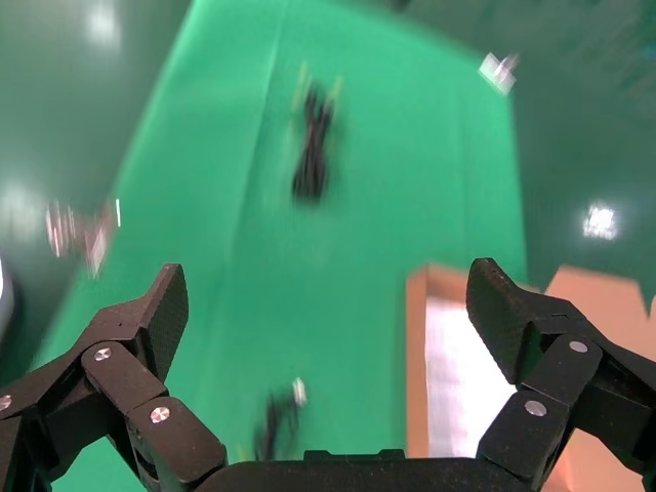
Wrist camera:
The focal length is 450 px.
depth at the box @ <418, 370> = 54.8 centimeters
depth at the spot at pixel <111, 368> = 9.2 centimeters
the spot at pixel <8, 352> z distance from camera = 38.9 centimeters
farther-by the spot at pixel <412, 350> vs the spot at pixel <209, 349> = 9.8 centimeters
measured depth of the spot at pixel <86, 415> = 9.2 centimeters
